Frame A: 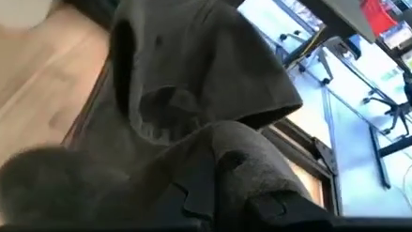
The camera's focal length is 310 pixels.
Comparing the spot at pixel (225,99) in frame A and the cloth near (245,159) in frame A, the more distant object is the spot at pixel (225,99) in frame A.
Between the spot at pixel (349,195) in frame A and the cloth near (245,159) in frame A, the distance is two hundred sixty-eight centimetres.
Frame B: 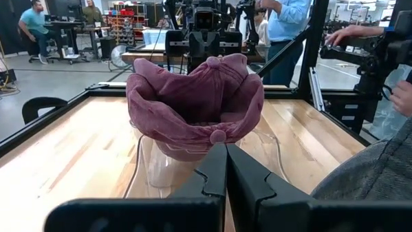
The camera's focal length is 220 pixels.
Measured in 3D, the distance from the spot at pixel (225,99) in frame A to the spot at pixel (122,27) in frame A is eleven centimetres.
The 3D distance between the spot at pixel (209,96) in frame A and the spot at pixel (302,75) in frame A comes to two hundred ninety-one centimetres.
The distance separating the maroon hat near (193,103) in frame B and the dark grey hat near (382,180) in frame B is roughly twenty centimetres.
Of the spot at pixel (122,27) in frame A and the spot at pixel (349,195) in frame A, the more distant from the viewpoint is the spot at pixel (349,195) in frame A.
